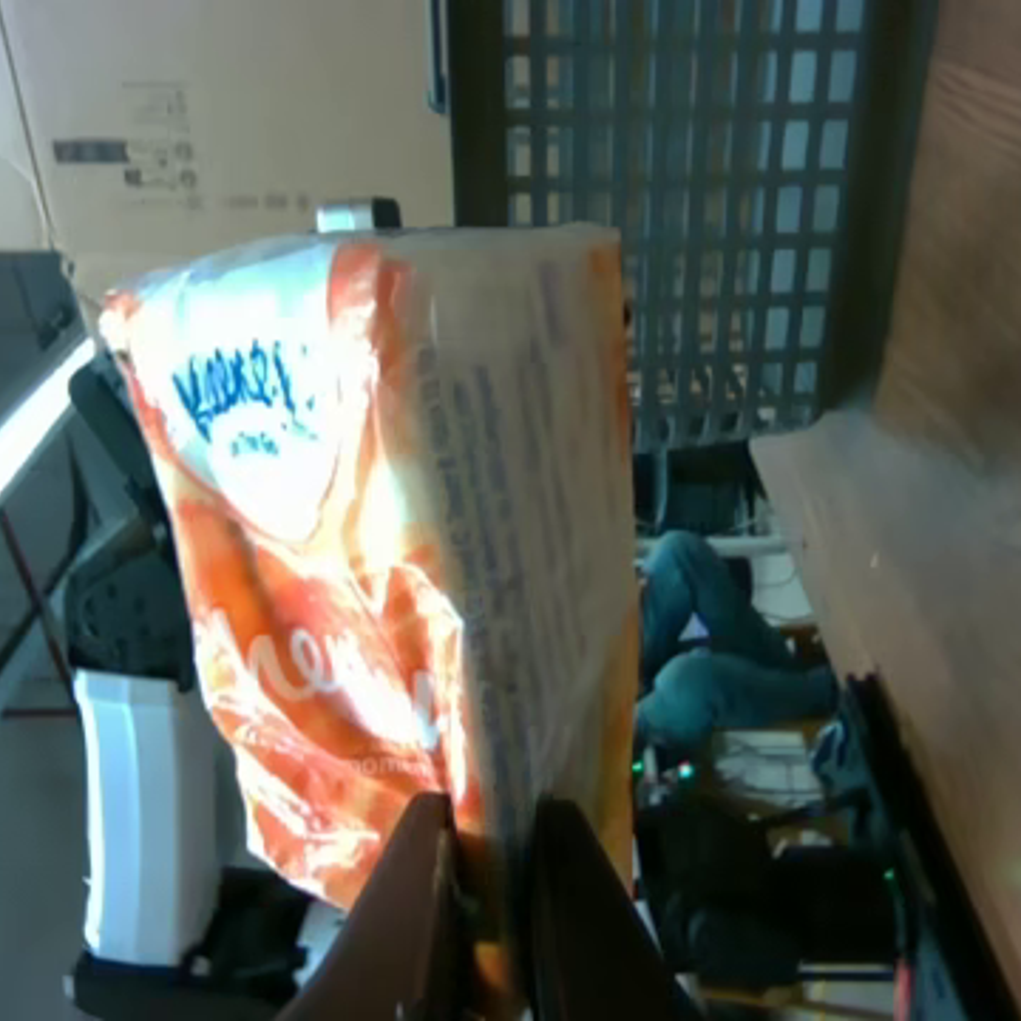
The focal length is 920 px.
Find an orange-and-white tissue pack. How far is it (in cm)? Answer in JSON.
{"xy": [375, 372], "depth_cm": 7.9}
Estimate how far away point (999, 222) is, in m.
0.432
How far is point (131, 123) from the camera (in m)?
0.952
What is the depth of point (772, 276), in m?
0.568
